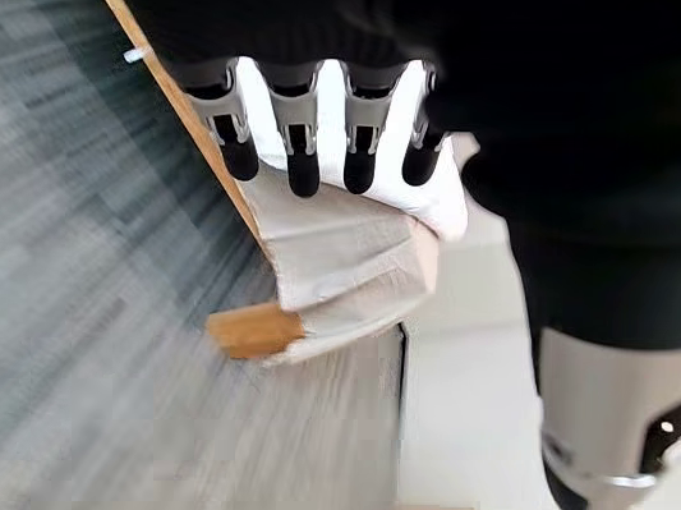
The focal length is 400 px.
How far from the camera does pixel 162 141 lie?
89.9 centimetres

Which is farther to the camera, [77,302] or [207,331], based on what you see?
[207,331]

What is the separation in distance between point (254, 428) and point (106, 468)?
1.330ft

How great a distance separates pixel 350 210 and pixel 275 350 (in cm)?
41.3

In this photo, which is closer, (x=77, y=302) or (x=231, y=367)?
(x=77, y=302)

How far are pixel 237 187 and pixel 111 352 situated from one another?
1.201 ft

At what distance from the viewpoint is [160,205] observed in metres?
0.855

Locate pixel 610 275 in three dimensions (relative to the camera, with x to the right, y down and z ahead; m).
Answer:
(0.044, 0.003, 0.068)

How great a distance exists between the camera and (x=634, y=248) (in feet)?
0.207

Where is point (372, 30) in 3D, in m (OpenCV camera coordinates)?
(0.005, -0.036, 0.065)

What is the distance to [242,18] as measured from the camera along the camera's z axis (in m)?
0.069

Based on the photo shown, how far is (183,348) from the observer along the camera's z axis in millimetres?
843

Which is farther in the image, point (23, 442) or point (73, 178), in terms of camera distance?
point (73, 178)

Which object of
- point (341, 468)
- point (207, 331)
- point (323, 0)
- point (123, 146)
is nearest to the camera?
point (323, 0)

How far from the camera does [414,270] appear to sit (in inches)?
29.62

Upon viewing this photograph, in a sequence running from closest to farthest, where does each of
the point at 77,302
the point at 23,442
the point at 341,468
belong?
1. the point at 23,442
2. the point at 77,302
3. the point at 341,468

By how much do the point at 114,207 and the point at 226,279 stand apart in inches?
13.03

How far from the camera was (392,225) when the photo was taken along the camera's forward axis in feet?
2.290

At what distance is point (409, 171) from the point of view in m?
0.173

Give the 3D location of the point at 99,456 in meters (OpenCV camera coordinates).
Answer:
(-0.396, 0.332, 0.641)

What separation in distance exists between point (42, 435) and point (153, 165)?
54.5 cm

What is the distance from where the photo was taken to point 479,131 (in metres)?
0.063

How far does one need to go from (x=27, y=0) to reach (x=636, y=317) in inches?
37.75
